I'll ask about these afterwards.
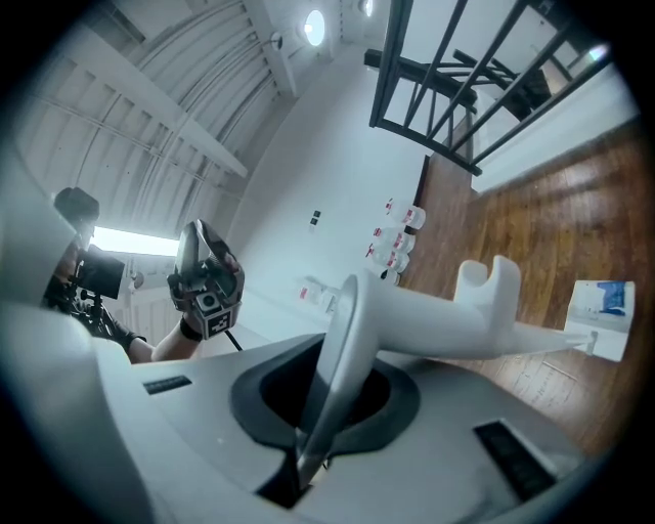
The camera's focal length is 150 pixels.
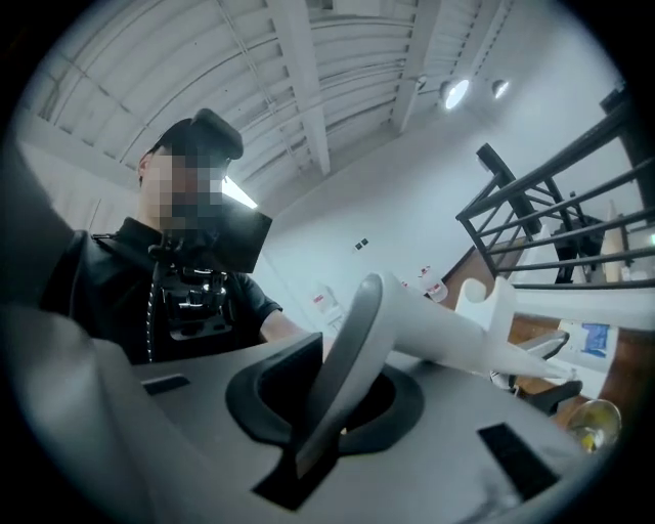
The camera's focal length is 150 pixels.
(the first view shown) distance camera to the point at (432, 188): 1.73 metres
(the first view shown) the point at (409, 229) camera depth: 2.05 metres
